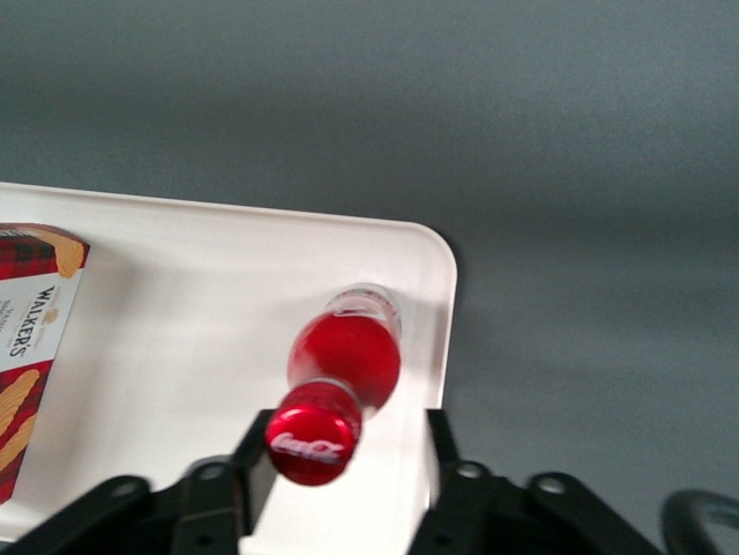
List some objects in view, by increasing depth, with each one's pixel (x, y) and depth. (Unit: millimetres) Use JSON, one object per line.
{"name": "red Coca-Cola bottle", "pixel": [344, 364], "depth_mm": 167}
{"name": "red Walkers cookie box", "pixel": [40, 266], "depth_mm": 276}
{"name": "white tray", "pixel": [185, 318], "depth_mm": 321}

